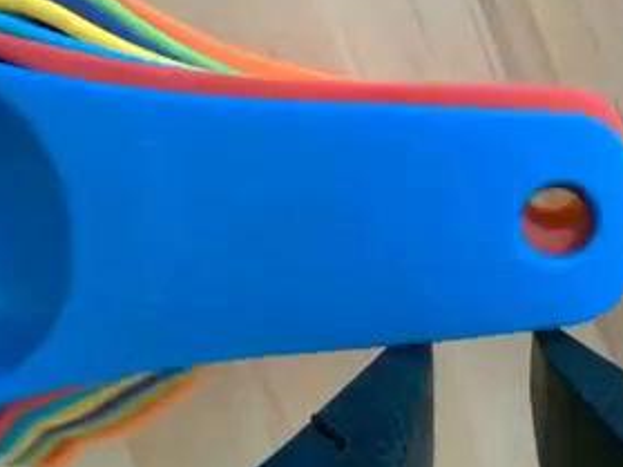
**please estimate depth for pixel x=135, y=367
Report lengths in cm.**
around 10.6 centimetres

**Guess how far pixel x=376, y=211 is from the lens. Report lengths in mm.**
around 97 millimetres

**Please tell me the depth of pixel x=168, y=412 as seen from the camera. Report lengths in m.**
around 0.193 metres

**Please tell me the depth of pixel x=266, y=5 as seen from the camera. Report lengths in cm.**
around 17.3 centimetres

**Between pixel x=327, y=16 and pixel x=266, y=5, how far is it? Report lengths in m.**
around 0.015 metres

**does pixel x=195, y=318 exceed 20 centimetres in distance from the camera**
no

